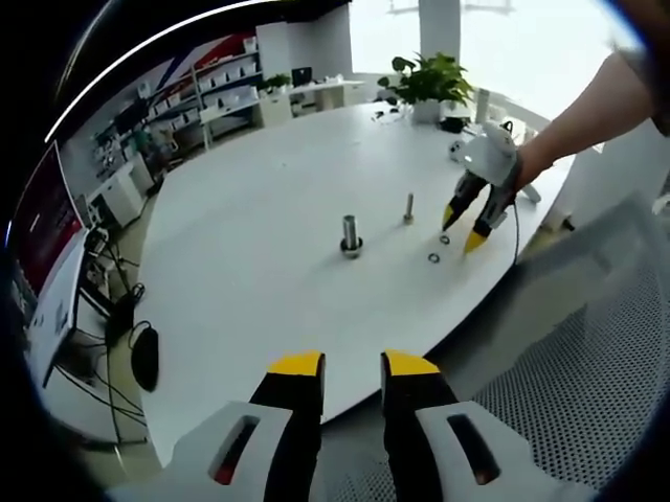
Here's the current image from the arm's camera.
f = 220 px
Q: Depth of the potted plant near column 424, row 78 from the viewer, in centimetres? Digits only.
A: 66.9
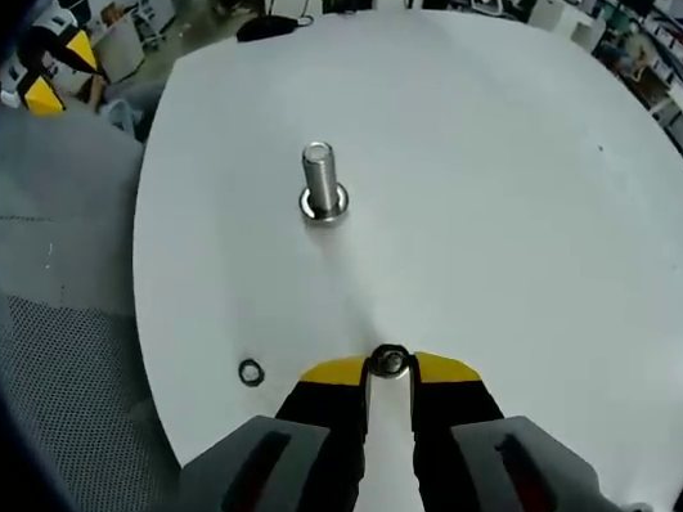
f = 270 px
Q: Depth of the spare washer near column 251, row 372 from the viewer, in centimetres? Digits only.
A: 16.7
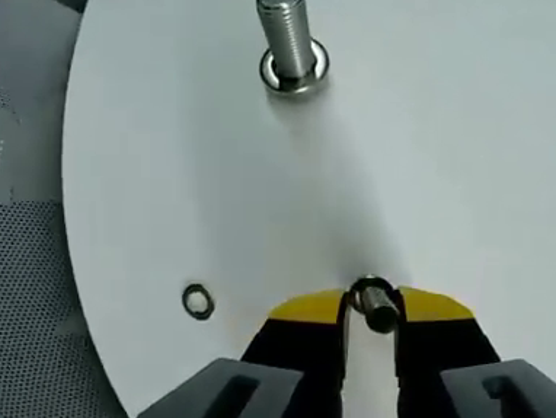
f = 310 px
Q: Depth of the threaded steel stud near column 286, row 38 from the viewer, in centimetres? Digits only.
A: 11.4
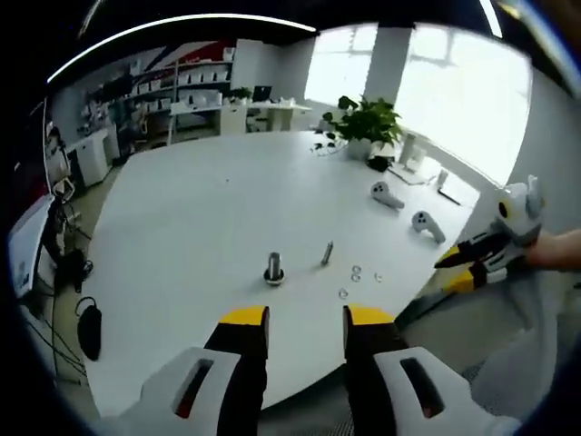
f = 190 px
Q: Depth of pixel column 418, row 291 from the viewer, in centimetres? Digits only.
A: 35.3
